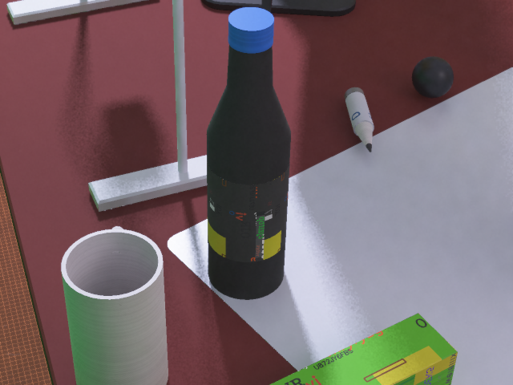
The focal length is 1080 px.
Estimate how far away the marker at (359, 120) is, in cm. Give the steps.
Physical size ≈ 1.8 cm
Opposite edges: (352, 122), (370, 117)
Size in the image = √((370 − 352)² + (122 − 117)²) = 19 px
Distance = focal length × physical size ÷ size in the image = 1080 × 1.8 ÷ 19 = 102.3 cm
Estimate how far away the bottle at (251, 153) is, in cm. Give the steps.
Physical size ≈ 5.8 cm
Opposite edges: (207, 153), (289, 153)
Size in the image = 289 − 207 = 82 px
Distance = focal length × physical size ÷ size in the image = 1080 × 5.8 ÷ 82 = 76.4 cm
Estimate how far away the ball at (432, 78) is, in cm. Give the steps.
Physical size ≈ 3.9 cm
Opposite edges: (432, 56), (432, 97)
Size in the image = 97 − 56 = 41 px
Distance = focal length × physical size ÷ size in the image = 1080 × 3.9 ÷ 41 = 102.7 cm
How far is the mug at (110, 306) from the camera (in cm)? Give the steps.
Physical size ≈ 6.3 cm
Opposite edges: (67, 309), (164, 304)
Size in the image = √((164 − 67)² + (309 − 304)²) = 97 px
Distance = focal length × physical size ÷ size in the image = 1080 × 6.3 ÷ 97 = 70.1 cm
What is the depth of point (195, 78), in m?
1.061
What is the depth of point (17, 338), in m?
1.826
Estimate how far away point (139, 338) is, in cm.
70.5
